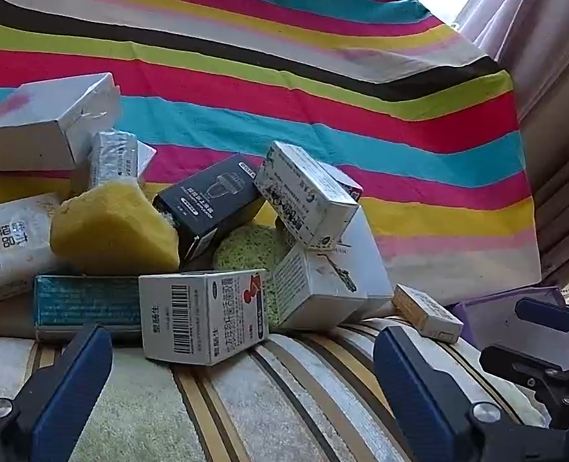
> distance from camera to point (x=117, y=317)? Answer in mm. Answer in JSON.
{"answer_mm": 186}
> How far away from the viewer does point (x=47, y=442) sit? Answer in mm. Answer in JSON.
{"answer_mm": 64}
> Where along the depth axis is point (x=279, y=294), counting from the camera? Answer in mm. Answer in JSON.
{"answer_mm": 250}
